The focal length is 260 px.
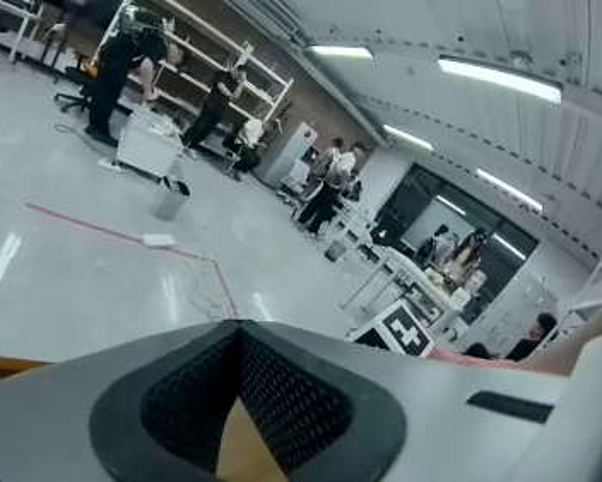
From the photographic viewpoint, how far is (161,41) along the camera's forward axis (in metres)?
1.57

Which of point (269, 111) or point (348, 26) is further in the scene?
point (269, 111)

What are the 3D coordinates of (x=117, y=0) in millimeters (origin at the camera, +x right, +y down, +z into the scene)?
(-2306, -3228, 1960)

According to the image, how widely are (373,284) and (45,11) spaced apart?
6.57 meters

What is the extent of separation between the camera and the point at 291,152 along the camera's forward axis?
4932mm

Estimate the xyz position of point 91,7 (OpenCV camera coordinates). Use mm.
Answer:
(-2645, -3110, 1827)

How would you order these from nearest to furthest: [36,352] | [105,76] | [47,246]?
[36,352]
[47,246]
[105,76]

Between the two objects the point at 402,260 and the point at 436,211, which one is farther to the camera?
the point at 436,211

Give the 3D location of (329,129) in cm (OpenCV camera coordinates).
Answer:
(70.7, -246.1, 553.0)

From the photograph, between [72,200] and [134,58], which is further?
[134,58]

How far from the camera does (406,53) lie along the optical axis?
2.65 m

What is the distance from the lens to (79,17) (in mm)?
1824

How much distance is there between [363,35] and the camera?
2927 mm

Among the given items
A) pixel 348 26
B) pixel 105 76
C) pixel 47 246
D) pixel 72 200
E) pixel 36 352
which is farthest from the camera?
pixel 348 26

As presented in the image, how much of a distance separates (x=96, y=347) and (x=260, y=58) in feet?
15.91

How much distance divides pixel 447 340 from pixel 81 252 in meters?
5.22

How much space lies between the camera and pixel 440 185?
5174mm

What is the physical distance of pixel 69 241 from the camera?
0.95 metres

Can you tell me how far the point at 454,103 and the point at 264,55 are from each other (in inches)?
126.77

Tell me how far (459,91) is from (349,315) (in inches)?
120.41

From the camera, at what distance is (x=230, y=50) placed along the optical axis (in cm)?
341.4

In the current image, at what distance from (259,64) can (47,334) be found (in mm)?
4368

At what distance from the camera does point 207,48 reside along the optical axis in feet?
10.87
